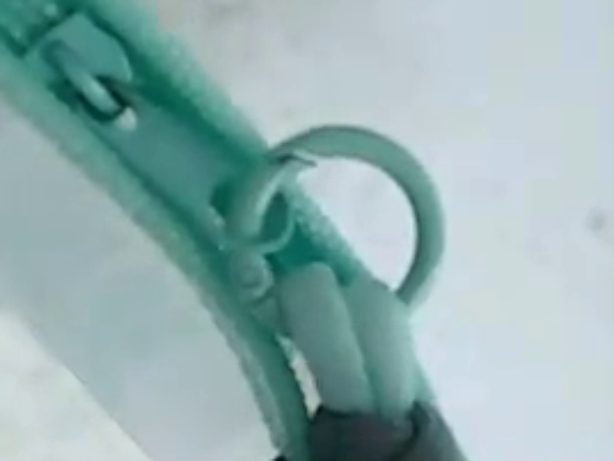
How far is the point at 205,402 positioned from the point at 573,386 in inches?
5.75

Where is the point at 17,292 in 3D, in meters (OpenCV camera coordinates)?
(-0.078, 0.017, 0.286)

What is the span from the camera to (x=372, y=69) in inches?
12.84

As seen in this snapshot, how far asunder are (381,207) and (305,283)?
19.8 centimetres

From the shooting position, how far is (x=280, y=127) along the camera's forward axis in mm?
315

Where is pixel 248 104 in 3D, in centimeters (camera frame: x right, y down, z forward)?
(-1.7, -3.7, 31.0)

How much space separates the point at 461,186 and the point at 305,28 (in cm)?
7.5

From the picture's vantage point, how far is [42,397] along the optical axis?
0.292m

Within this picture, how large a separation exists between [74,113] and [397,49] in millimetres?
191

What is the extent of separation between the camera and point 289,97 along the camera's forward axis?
31.5 cm

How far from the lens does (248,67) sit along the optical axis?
1.012 ft

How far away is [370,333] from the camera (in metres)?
0.140

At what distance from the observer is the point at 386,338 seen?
5.51 inches

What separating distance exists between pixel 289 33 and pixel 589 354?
0.166 m

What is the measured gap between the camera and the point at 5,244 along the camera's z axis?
283 millimetres

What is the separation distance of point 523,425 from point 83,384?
0.162 m

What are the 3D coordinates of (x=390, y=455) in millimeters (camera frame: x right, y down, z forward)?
(11, 29, 132)

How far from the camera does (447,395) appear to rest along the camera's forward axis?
352mm
